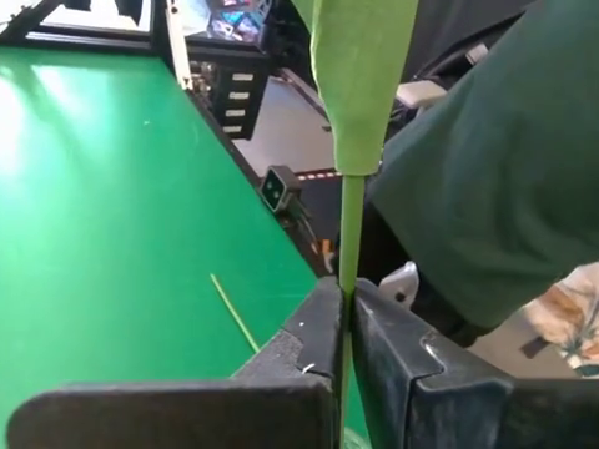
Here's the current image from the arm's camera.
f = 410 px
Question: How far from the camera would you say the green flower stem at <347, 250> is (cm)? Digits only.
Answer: 9.6

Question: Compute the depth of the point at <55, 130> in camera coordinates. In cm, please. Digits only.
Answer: 51.5

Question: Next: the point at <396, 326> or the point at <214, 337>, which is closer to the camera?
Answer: point at <396, 326>

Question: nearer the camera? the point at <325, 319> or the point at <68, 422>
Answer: point at <68, 422>

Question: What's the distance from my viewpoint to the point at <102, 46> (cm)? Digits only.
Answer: 69.1

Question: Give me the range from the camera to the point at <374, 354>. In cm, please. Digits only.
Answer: 7.6

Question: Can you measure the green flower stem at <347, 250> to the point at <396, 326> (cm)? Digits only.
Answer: 2.6

